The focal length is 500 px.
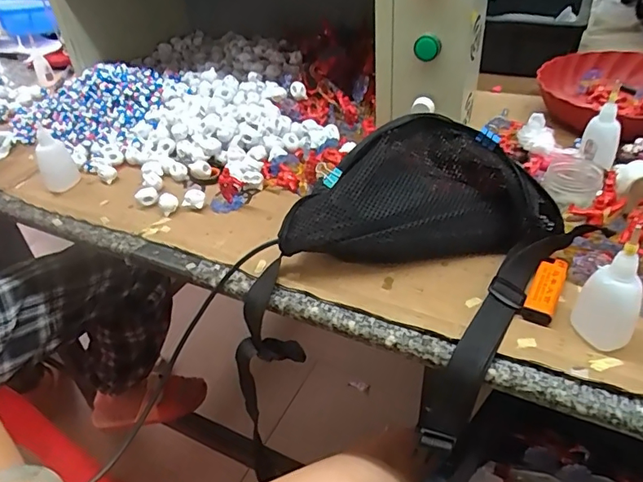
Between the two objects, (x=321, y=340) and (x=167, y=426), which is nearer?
(x=167, y=426)

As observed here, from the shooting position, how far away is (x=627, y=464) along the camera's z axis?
553mm

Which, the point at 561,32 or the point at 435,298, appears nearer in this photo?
the point at 435,298

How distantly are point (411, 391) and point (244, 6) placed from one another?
95.7 centimetres

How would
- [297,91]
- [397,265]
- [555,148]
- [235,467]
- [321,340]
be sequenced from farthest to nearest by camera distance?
[321,340] > [235,467] > [297,91] > [555,148] > [397,265]

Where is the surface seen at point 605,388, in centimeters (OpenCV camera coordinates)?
(20.8, 10.8, 36.5)

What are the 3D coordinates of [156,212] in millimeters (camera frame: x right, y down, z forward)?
(-197, -34, 596)

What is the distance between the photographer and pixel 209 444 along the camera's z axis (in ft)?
3.437

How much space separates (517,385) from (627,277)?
11.1 cm

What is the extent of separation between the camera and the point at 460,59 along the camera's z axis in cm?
62.0

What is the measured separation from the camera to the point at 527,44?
838mm

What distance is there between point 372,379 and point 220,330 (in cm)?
41.3

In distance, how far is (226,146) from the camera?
0.672 m

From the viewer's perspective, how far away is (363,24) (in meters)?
0.744

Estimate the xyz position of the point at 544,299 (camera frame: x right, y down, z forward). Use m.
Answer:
(0.185, 0.048, 0.414)

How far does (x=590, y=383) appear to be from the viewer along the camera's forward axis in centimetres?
36.9

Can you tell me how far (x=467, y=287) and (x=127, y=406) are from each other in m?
0.883

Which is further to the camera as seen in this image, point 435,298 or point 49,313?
point 49,313

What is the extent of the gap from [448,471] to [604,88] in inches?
25.09

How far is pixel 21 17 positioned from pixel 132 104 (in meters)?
0.829

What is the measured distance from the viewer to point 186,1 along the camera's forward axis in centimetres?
113.1

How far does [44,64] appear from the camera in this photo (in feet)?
3.405

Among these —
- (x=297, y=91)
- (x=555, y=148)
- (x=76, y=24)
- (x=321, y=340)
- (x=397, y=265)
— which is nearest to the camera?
(x=397, y=265)
